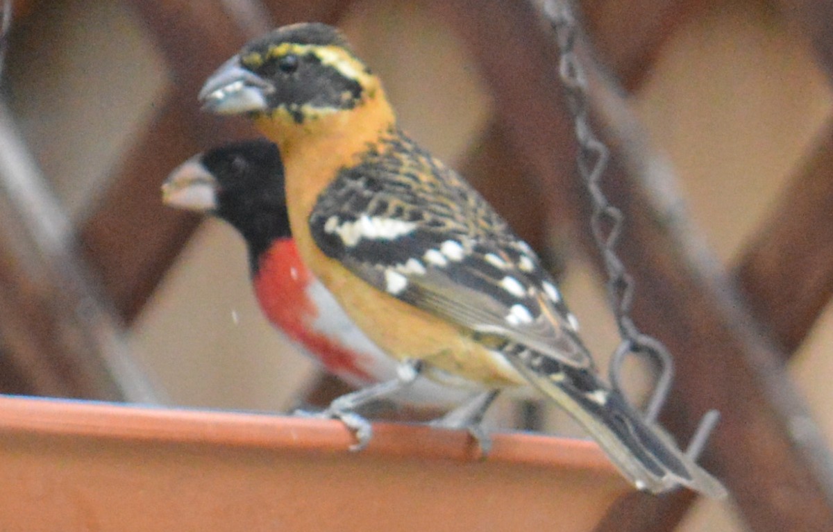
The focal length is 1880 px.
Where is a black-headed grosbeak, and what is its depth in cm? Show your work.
Pixel: (425, 244)
Edge pixels: (237, 57), (712, 494)
Size in pixels = √((712 - 237)² + (494 - 57)²) = 645 px
True size ≈ 17.5 cm
Depth = focal length · true size / size in pixels = 1880 · 17.5 / 645 = 51.0 cm
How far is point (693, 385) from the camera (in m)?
0.65
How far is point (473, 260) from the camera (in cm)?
50.6
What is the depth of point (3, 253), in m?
0.68
